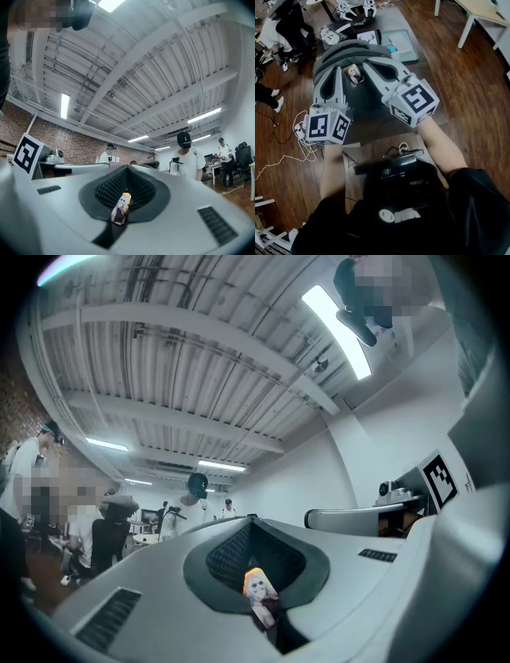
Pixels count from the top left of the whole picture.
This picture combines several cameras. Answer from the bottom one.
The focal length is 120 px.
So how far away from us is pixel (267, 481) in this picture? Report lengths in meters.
The camera is 3.58 meters from pixel (267, 481).
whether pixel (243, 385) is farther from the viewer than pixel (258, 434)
No.
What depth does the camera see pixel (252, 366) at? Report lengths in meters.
Around 1.47 meters.
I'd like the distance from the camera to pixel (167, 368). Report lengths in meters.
The depth is 1.28 meters.
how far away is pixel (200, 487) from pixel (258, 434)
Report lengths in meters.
That's roughly 2.16 meters.
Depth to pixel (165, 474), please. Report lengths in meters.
3.61 meters, roughly.
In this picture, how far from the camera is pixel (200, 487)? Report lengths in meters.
I'd say 0.91 meters.
